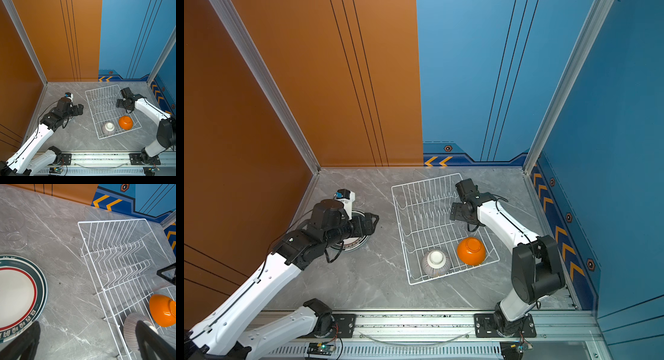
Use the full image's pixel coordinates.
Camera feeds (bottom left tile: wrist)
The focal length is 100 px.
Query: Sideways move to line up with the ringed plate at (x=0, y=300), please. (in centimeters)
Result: 22 cm left.
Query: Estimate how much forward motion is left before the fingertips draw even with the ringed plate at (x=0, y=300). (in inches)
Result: About 5 in.
